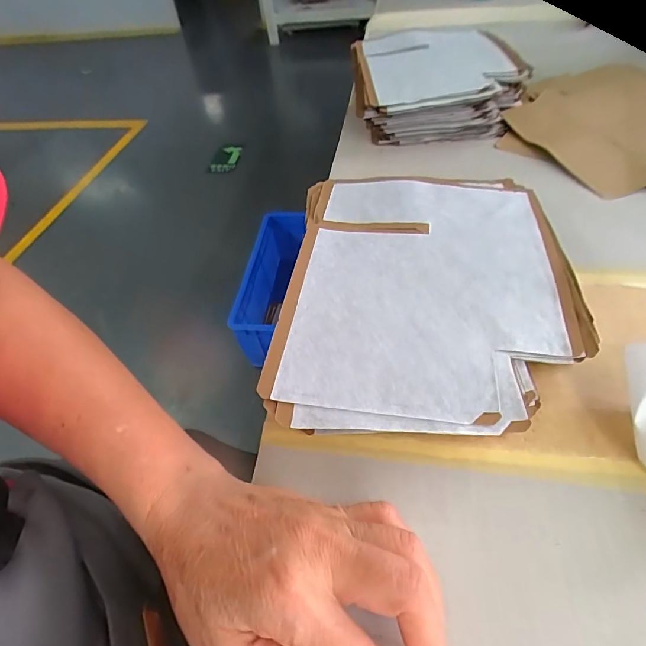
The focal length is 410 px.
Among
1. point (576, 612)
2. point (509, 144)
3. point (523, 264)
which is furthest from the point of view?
point (509, 144)

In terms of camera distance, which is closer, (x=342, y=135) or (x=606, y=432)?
(x=606, y=432)

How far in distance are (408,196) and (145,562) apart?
0.363 metres

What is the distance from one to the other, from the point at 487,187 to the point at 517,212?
47 mm

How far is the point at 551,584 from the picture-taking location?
0.676ft

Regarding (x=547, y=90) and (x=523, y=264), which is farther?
(x=547, y=90)

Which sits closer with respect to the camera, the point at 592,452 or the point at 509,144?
the point at 592,452

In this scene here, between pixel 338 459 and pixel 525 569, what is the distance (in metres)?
0.113

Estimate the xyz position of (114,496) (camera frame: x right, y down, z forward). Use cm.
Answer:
(-11.2, 9.3, 21.8)

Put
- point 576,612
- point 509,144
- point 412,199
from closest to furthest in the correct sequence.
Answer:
point 576,612
point 412,199
point 509,144

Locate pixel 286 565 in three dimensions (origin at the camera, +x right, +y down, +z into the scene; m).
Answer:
(-0.015, 0.099, 0.166)

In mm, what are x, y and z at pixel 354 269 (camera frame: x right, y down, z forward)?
(24, -41, 314)

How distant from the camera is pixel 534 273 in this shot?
0.951ft

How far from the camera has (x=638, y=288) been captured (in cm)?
32.7

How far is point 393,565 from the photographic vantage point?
16.7 centimetres

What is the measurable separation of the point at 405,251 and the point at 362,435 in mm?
147

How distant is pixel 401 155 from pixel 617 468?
412 mm

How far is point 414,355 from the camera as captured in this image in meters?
0.257

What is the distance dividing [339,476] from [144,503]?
4.23 inches

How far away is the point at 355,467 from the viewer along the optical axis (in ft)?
0.814

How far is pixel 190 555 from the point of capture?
0.608 feet

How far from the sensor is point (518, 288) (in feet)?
0.936

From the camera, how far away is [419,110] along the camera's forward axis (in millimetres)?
467
